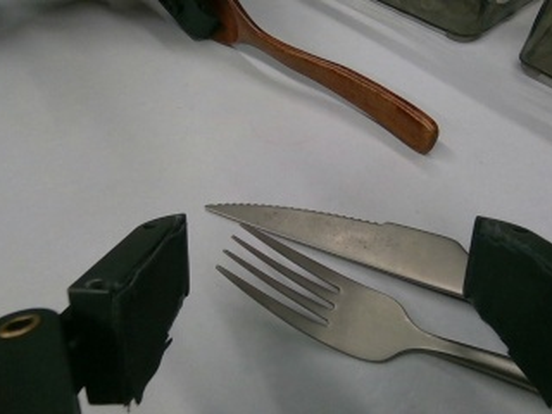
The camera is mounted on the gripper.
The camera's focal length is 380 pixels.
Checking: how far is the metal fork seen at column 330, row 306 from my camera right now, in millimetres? 124 millimetres
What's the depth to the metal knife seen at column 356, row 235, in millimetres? 138 millimetres
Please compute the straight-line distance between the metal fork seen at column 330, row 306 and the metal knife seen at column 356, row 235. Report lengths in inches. 1.1 inches
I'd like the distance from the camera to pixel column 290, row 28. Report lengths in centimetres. 22.4 centimetres
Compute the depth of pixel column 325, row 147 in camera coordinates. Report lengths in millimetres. 165 millimetres
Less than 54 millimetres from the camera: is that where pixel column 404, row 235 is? No
